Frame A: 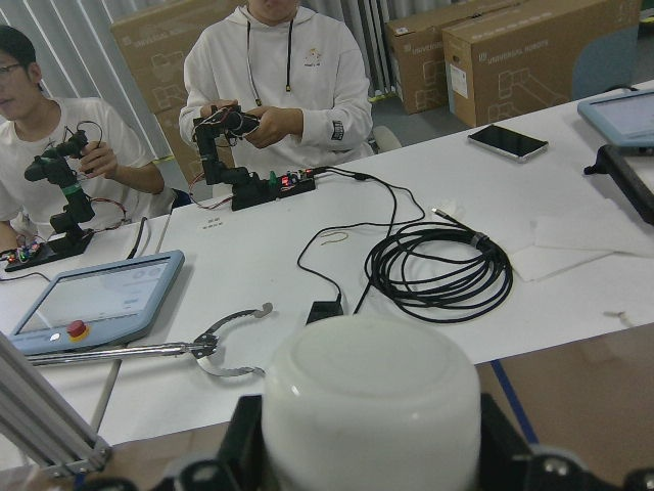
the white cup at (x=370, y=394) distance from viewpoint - 4.4 inches
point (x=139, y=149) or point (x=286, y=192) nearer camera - point (x=286, y=192)
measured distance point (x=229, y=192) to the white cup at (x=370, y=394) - 42.5 inches
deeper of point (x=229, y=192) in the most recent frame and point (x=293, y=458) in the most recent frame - point (x=229, y=192) in the most recent frame
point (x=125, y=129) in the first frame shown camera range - 57.9 inches
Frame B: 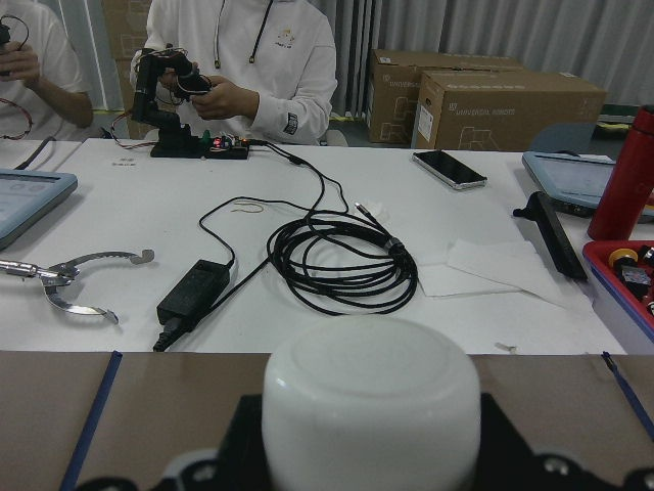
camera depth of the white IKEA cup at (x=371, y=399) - 4.4 inches
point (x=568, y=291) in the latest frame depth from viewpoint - 26.8 inches
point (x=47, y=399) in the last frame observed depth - 15.9 inches
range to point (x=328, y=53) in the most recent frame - 53.2 inches
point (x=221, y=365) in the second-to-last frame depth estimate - 28.3 inches
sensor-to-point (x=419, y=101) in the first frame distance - 116.1 inches
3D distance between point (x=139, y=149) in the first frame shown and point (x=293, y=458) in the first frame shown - 60.3 inches
